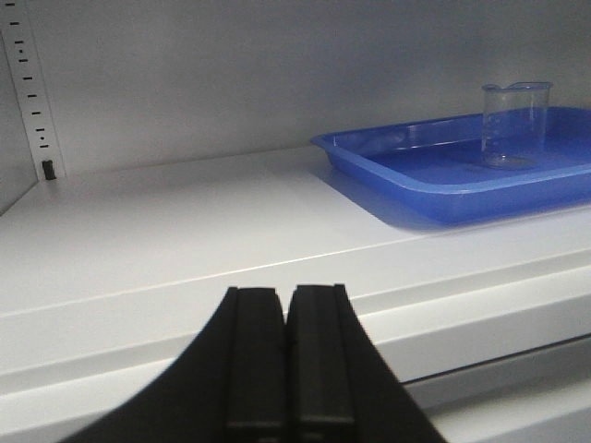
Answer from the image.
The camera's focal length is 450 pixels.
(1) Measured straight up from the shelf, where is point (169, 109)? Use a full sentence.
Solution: Measured up from the shelf, point (169, 109) is at 6.3 cm.
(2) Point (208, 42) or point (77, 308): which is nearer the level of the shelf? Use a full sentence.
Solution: The one that's lower is point (77, 308).
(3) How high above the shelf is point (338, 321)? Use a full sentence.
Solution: Relative to the shelf, the height of point (338, 321) is 6.4 cm.
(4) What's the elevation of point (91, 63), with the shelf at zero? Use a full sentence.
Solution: Measured up from the shelf, point (91, 63) is at 12.5 cm.
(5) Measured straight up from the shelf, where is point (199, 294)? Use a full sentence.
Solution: Point (199, 294) is 0.0 cm above the shelf.
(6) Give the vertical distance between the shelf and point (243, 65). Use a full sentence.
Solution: Point (243, 65) is 10.7 cm above the shelf.
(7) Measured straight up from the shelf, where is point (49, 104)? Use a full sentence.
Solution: Point (49, 104) is 8.3 cm above the shelf.
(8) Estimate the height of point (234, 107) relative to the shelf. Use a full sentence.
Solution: Point (234, 107) is 5.7 cm above the shelf.
